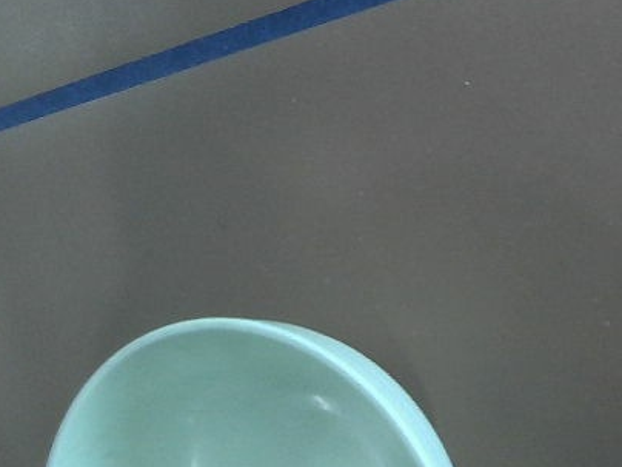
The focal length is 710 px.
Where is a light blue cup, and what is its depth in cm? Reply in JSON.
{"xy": [216, 416], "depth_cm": 23.8}
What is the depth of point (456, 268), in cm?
23.4
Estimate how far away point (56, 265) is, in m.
0.294
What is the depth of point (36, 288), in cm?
29.8
